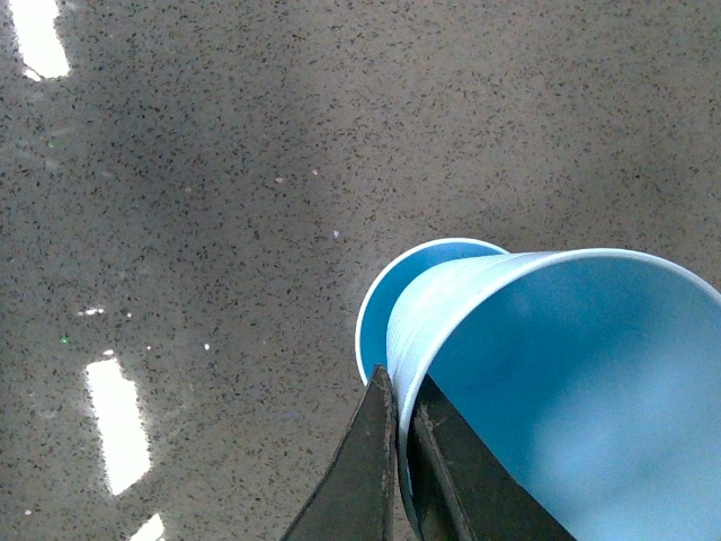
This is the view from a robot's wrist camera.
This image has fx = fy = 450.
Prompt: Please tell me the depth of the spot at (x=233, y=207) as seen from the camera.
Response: About 23cm

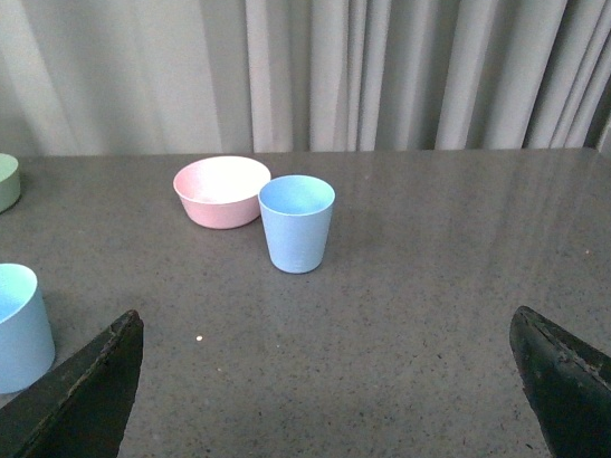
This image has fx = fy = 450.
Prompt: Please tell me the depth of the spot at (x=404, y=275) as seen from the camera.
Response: About 47cm

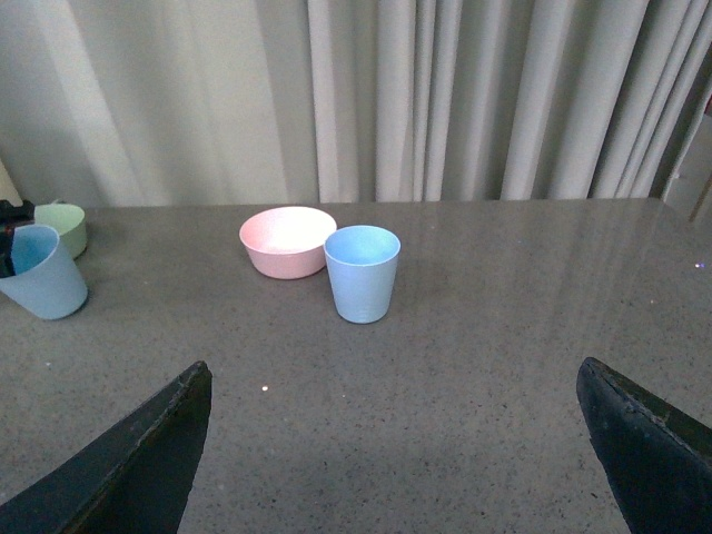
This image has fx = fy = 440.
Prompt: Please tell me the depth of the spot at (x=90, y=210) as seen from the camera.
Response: About 70cm

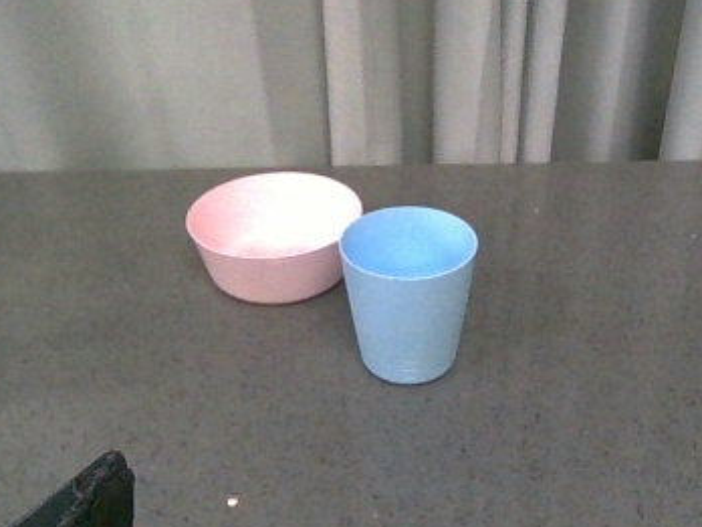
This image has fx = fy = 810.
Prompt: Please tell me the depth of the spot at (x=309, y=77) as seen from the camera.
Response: About 69cm

